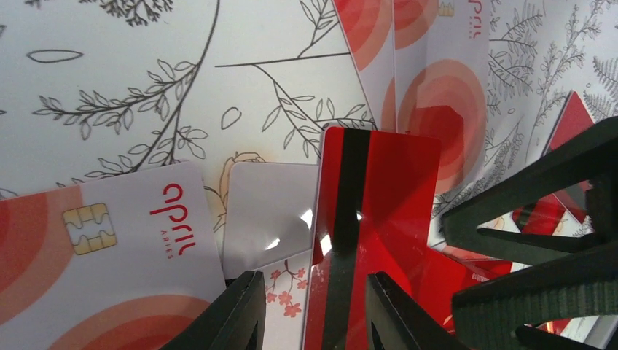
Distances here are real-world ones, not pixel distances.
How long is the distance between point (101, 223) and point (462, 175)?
0.136 metres

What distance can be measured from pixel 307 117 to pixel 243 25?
0.031 metres

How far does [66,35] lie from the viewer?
0.216ft

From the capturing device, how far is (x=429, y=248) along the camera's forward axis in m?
0.137

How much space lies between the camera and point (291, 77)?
0.092 metres

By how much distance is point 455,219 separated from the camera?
0.445ft

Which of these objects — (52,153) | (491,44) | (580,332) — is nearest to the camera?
(52,153)

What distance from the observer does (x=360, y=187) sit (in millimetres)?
111

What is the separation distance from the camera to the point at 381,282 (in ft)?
0.265

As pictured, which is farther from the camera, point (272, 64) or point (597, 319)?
point (597, 319)

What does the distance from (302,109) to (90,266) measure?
69mm

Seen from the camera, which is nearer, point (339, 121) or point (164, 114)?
point (164, 114)

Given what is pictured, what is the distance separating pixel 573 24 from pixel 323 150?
6.45 inches

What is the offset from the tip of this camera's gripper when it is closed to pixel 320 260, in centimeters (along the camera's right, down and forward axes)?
(0.2, -0.5, 1.4)

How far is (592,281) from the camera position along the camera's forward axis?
0.231 feet

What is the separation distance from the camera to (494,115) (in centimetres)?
14.4

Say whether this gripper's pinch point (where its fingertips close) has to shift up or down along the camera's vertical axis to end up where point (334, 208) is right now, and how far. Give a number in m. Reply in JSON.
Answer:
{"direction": "up", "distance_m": 0.023}

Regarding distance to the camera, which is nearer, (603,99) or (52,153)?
(52,153)

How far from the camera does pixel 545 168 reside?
4.68 inches

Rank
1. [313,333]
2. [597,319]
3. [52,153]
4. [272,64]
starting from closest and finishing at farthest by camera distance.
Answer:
[52,153], [272,64], [313,333], [597,319]

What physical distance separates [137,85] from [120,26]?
0.013 meters

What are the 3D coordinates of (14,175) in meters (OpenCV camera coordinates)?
(-0.062, 0.000, 0.066)

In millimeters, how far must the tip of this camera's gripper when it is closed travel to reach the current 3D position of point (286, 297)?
16

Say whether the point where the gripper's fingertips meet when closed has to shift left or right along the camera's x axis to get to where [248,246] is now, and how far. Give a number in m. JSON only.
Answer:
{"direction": "left", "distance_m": 0.020}

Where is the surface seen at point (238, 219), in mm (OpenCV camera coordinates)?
(-21, 13, 92)

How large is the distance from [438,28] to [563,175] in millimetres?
73

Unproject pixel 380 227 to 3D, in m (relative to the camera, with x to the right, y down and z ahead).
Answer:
(0.026, 0.020, 0.119)
